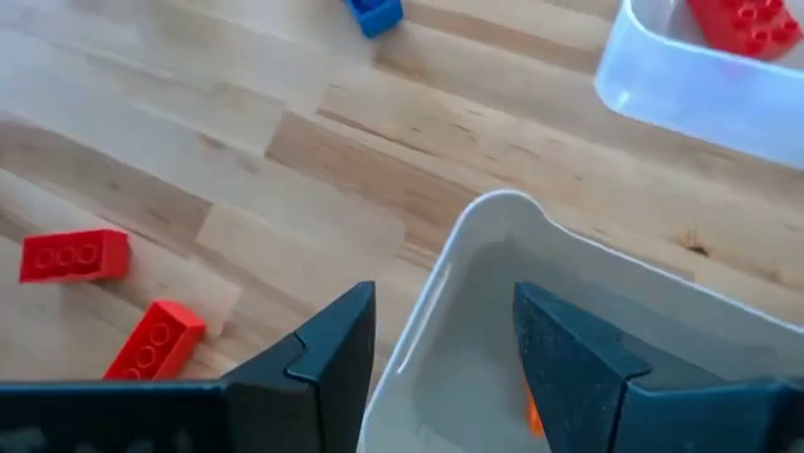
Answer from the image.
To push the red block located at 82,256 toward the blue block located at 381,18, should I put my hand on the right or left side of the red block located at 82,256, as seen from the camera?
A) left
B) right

A

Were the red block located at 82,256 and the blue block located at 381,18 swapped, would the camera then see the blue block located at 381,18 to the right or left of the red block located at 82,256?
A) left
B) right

A

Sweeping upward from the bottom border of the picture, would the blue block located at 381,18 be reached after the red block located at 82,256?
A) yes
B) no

A

